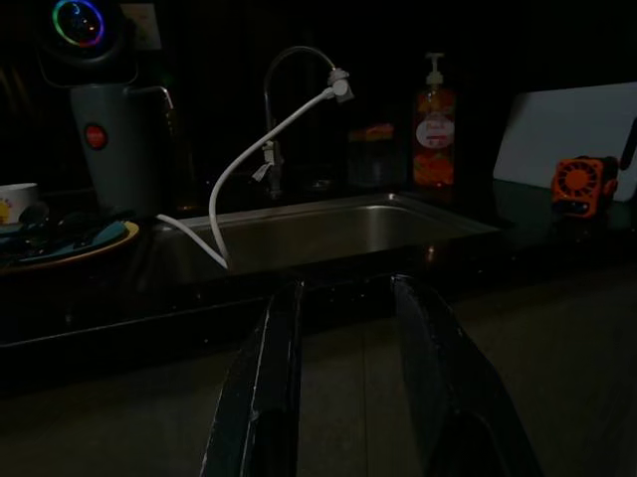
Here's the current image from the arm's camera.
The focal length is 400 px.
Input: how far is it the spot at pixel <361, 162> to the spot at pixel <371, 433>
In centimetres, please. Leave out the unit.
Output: 60.0
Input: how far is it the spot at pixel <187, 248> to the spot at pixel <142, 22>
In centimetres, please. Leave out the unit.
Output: 46.0
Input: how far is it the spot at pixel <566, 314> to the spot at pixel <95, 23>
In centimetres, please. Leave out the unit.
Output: 88.4
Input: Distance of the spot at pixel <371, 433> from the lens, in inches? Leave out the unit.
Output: 21.0
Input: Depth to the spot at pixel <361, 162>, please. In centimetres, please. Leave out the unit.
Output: 95.0
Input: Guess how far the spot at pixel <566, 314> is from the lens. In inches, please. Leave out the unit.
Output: 23.1
